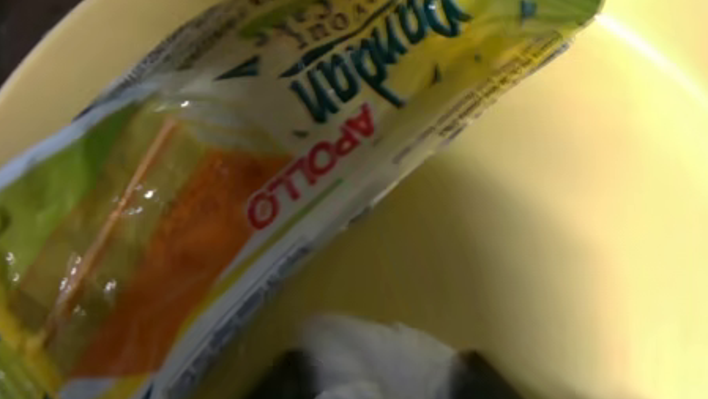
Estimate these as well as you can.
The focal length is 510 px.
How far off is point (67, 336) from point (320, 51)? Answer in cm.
About 7.0 centimeters
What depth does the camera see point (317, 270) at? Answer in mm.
About 110 millimeters
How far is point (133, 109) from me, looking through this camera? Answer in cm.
About 9.8 centimeters
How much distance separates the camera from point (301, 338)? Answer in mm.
About 105 millimeters
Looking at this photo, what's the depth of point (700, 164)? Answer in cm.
About 11.8 centimeters
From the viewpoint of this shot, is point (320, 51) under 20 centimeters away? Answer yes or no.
Yes
